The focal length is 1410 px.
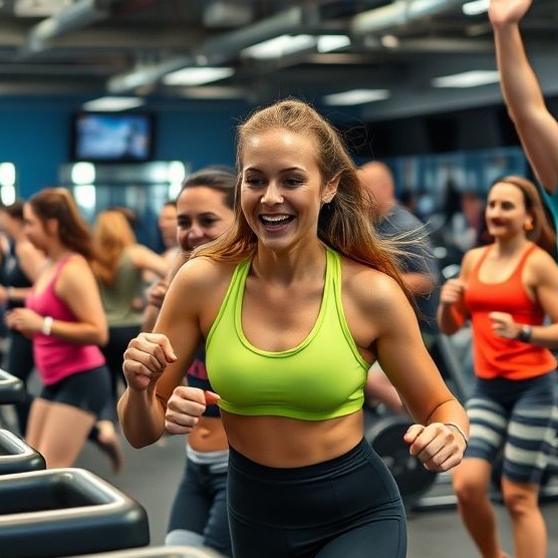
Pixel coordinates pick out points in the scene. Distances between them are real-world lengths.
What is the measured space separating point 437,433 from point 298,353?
0.28m

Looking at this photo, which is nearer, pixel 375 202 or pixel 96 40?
pixel 375 202

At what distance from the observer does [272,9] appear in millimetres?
14874

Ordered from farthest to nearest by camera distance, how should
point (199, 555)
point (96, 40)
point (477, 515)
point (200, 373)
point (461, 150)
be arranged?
1. point (461, 150)
2. point (96, 40)
3. point (477, 515)
4. point (200, 373)
5. point (199, 555)

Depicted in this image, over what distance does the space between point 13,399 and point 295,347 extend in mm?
1030

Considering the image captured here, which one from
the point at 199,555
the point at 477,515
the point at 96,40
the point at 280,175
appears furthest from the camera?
the point at 96,40

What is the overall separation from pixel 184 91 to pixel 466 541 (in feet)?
50.2

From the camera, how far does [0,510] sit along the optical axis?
5.44 ft

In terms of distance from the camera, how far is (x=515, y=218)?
4.89 metres

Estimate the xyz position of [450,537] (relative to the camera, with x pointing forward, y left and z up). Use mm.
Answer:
(5969, -718, -1083)

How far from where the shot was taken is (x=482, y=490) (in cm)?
443

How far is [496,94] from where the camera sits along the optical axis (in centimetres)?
1778

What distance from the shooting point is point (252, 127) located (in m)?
2.52

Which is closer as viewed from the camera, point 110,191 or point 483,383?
point 483,383

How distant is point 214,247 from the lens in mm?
2648

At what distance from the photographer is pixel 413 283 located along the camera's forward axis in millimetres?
2712

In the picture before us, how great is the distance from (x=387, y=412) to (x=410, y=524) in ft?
3.49

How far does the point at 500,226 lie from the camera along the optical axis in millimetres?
4907

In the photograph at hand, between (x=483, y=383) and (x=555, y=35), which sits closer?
(x=483, y=383)

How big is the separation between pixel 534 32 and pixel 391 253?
46.2 feet

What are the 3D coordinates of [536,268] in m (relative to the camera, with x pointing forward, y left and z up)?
(4.85, -0.89, 0.04)

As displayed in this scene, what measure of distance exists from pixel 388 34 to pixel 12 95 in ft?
28.5

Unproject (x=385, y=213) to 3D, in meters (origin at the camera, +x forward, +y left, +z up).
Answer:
(4.60, -0.35, 0.21)
